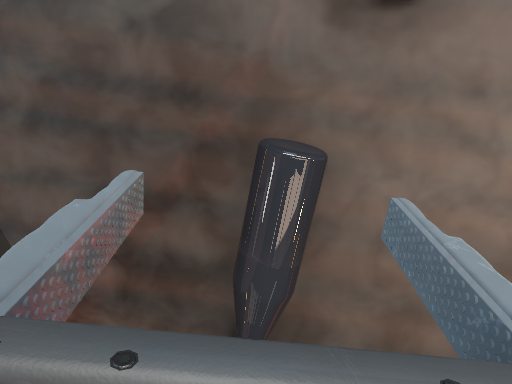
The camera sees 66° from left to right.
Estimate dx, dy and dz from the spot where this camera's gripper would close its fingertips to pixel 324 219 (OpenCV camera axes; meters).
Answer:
(0.052, 0.016, 0.119)

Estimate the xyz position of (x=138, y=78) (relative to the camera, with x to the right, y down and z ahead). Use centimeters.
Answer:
(-9.3, -9.0, 31.1)

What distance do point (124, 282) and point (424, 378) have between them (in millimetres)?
327

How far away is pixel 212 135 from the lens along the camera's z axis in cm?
31.7

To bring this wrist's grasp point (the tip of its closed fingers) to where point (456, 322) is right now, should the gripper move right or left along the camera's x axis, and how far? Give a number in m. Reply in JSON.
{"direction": "right", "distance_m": 0.063}

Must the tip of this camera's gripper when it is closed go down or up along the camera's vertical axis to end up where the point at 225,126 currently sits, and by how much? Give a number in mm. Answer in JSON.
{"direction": "up", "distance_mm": 60}

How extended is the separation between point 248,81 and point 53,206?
0.20 meters

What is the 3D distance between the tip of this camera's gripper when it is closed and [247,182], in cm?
11.8

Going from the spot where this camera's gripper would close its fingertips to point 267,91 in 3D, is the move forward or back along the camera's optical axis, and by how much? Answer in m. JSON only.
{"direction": "forward", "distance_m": 0.097}

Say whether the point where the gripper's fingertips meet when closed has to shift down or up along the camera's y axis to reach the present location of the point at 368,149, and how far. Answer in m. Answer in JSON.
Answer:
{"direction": "up", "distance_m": 0.041}

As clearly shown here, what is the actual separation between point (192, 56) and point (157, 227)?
0.15 m

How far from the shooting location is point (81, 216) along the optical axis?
14.3 centimetres

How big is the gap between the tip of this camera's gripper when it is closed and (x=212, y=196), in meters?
0.13

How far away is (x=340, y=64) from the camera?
29.6 centimetres

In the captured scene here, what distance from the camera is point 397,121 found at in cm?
30.2

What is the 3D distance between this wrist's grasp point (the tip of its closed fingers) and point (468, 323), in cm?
11.0

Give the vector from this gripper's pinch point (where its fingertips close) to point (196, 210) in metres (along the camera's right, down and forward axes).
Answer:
(-0.056, 0.009, 0.126)

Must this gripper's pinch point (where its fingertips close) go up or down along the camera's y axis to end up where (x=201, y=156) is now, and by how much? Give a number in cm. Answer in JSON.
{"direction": "up", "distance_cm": 3.6}

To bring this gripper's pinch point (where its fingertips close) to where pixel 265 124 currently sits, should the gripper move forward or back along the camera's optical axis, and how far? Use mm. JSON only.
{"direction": "forward", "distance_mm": 103}

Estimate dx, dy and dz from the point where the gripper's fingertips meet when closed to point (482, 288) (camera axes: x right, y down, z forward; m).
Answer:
(0.068, 0.024, -0.082)
